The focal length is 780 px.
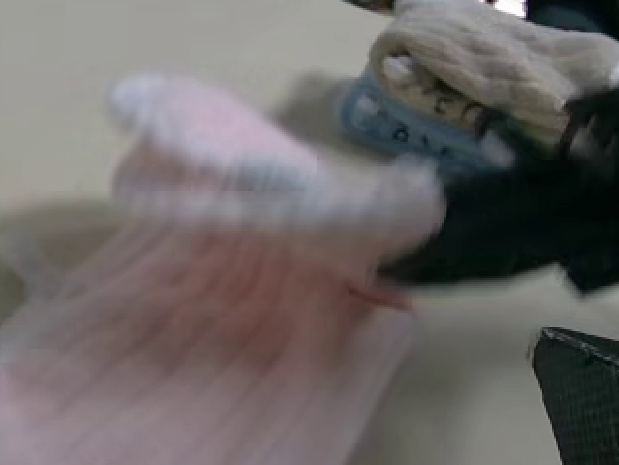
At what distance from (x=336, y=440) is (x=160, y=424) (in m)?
0.058

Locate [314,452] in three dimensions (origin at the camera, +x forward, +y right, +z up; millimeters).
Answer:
(237, 1, -68)

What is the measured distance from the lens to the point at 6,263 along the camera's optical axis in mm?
278

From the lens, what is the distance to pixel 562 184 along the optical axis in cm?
26.7

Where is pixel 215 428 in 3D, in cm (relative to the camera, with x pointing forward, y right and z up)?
(22.9, -2.8, -5.9)

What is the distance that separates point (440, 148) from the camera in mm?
496

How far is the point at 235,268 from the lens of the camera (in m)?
0.276

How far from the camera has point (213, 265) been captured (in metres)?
0.276

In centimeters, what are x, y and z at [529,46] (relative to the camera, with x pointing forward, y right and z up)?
(48.2, 12.5, 10.7)

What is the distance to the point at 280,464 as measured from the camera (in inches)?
9.01

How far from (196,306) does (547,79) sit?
26.7cm

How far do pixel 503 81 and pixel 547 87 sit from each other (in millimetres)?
23

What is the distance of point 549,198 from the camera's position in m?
0.265

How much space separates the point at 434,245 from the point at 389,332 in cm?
5.4

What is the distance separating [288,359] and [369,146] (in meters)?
0.261

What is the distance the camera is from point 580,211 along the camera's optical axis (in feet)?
0.863

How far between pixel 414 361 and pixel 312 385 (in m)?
0.050

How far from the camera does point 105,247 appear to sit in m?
0.294
